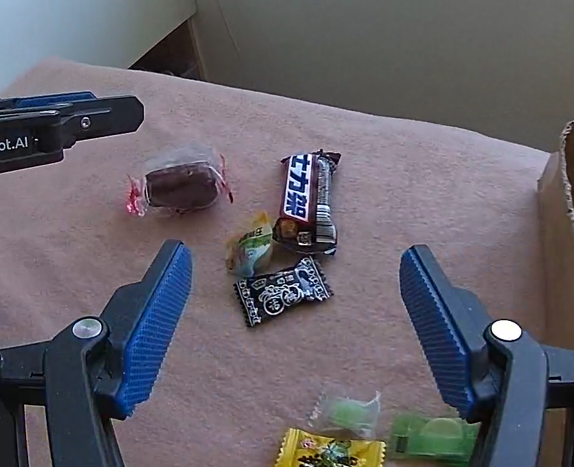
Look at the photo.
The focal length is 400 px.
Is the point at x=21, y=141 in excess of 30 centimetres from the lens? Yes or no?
no
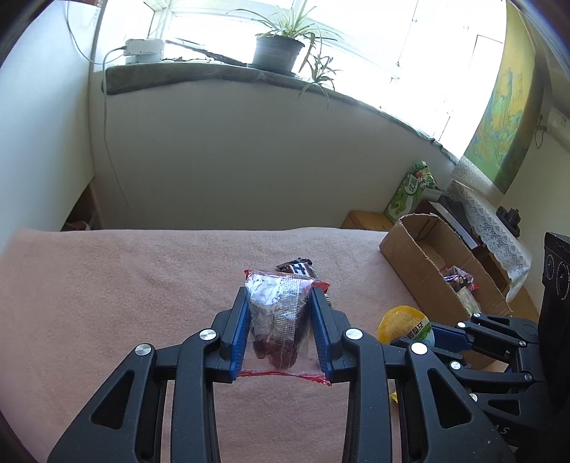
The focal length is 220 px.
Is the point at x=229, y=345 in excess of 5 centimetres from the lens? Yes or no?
yes
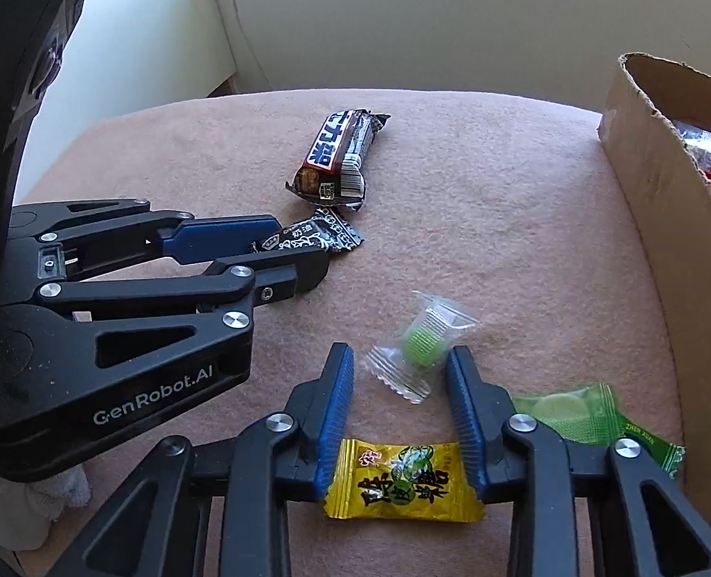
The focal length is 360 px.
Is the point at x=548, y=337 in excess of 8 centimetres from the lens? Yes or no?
yes
